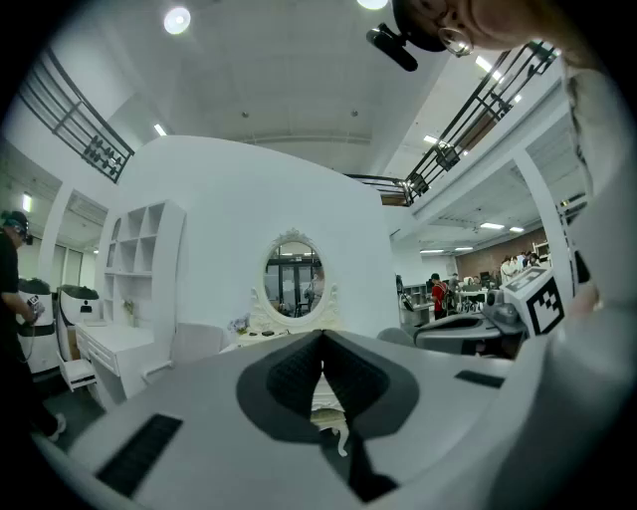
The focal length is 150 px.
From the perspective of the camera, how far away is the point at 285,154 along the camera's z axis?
4.423 feet

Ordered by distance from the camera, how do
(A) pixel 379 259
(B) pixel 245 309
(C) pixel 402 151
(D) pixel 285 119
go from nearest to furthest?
1. (B) pixel 245 309
2. (A) pixel 379 259
3. (D) pixel 285 119
4. (C) pixel 402 151

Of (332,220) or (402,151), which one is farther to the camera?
(402,151)

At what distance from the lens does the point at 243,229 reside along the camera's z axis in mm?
1141

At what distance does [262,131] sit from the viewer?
3.565 metres

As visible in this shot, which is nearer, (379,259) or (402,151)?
(379,259)

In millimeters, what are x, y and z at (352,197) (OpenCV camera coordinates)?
(301, -511, 1274)

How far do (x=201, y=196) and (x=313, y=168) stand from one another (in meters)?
1.120

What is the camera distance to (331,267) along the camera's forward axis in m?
1.102

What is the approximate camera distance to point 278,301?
3.397 ft

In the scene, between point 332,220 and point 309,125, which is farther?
point 309,125

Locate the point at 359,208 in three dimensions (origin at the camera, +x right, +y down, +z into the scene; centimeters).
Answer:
(35.5, -40.4, 125.4)

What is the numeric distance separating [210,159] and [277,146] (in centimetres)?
379.6

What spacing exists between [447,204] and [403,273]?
6.309ft

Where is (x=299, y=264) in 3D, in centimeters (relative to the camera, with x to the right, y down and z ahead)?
(-15.0, 7.2, 111.6)

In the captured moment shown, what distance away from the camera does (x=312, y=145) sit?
425.6 centimetres

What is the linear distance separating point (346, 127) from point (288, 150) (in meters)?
2.030

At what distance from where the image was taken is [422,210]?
277.0cm

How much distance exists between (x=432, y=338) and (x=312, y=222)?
1.116 metres

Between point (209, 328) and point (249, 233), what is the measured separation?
804mm

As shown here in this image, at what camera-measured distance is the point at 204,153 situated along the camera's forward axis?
1315 millimetres

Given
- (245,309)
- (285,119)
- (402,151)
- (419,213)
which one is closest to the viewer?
(245,309)

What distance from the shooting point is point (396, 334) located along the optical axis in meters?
0.926
